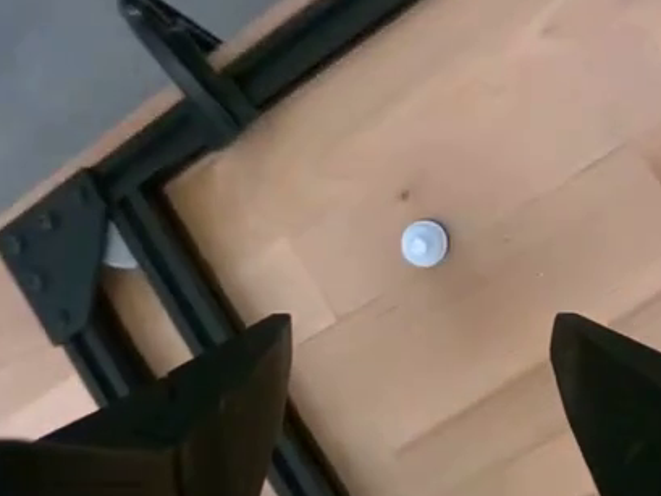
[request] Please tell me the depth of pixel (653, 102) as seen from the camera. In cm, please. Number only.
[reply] 20.4
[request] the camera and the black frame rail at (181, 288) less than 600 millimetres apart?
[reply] Yes.
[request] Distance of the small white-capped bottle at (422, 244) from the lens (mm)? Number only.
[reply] 217
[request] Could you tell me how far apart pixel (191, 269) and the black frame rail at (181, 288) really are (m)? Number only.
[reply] 0.010
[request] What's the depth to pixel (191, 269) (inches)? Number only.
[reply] 9.6
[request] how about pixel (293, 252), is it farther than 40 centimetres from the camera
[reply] No.
